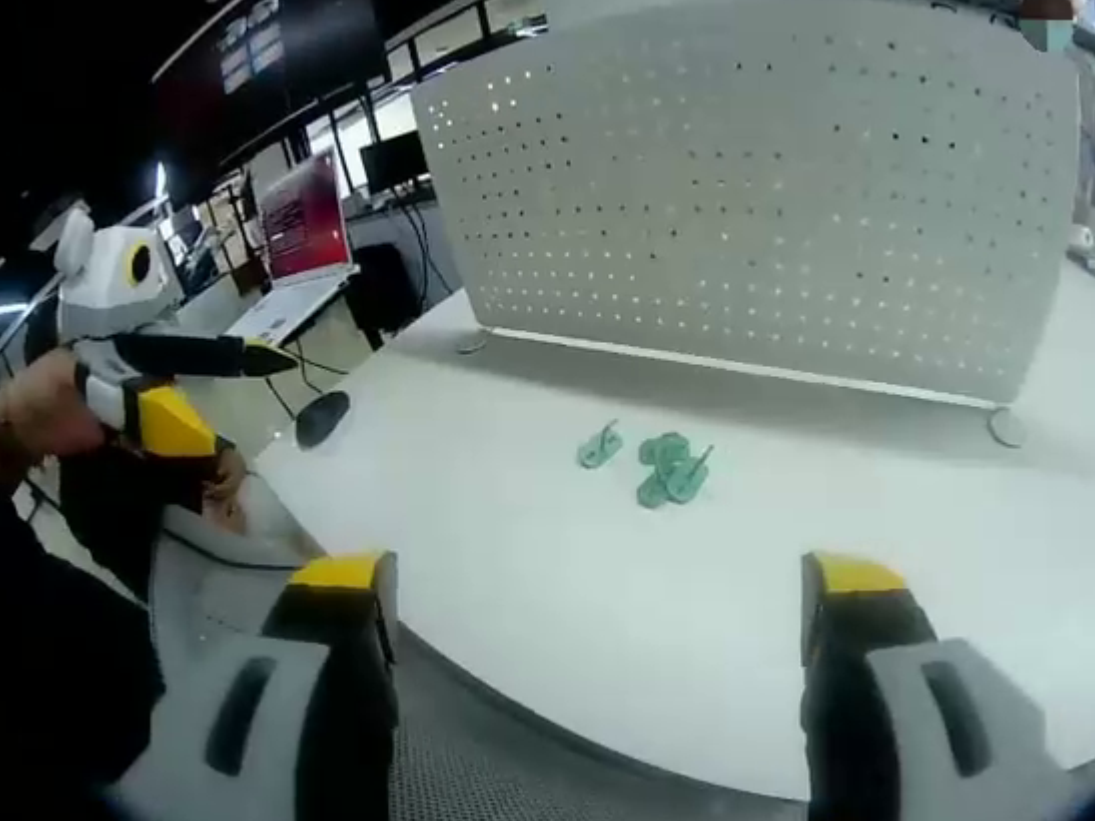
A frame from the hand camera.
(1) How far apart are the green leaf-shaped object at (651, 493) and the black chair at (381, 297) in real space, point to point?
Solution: 268.5 centimeters
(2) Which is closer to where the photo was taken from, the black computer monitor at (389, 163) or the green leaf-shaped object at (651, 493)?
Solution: the green leaf-shaped object
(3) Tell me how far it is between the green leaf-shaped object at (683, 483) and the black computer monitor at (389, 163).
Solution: 300.3 centimeters
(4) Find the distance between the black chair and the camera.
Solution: 253.7 centimeters
